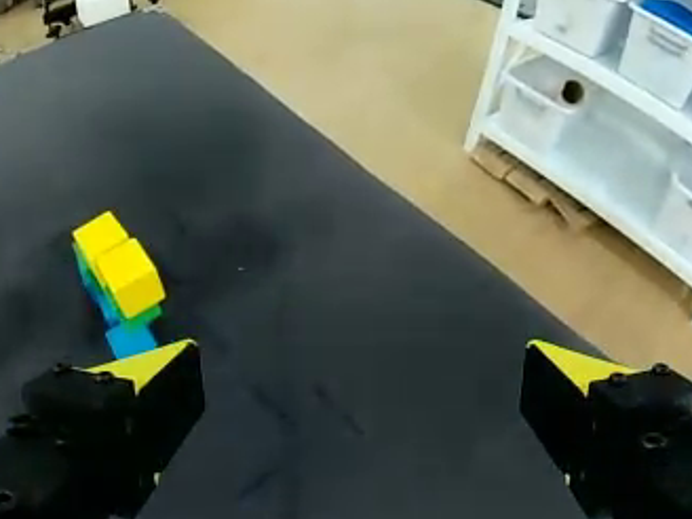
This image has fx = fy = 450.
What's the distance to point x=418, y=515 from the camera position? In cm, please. 24.4 centimetres.
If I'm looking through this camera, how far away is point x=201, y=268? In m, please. 0.351 metres.
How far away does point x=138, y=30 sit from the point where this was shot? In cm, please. 62.3 centimetres.
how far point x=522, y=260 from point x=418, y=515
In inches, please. 46.9 inches.
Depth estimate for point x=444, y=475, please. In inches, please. 10.3 inches.
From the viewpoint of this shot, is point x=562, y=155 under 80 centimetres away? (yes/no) No.
